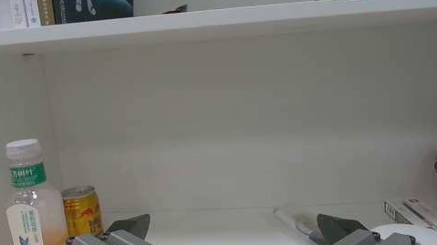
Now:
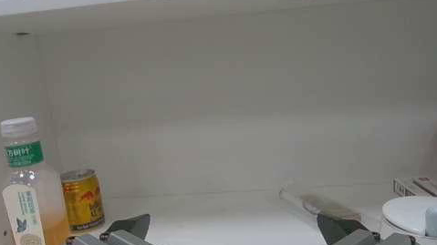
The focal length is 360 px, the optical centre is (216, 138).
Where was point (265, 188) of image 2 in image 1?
[259, 205]
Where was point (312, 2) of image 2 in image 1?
[306, 30]
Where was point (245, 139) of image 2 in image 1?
[241, 158]
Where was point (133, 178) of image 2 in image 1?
[132, 193]
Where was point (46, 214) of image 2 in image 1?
[47, 232]
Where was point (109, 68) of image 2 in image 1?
[110, 88]
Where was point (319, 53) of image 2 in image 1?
[314, 77]
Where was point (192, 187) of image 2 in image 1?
[189, 203]
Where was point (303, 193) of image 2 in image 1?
[296, 212]
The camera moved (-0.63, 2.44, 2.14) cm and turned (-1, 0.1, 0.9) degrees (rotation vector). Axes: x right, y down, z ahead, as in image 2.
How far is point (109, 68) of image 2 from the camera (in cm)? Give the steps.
In image 1: (110, 88)
Lens distortion: small
Without the rotation = (110, 88) rotated by (1, -0.1, -0.9) degrees = (108, 83)
Disparity in y = 83 - 68 = 15 px
Pixels from centre = 83 - 138 = -55 px
Depth = (focal length * move down - pixels from centre * move ahead) / disparity = (360 * 2.44 - (-55) * 2.14) / 15 = (878.4 - (-117.7)) / 15 = 996.1 / 15 = 66.4 cm
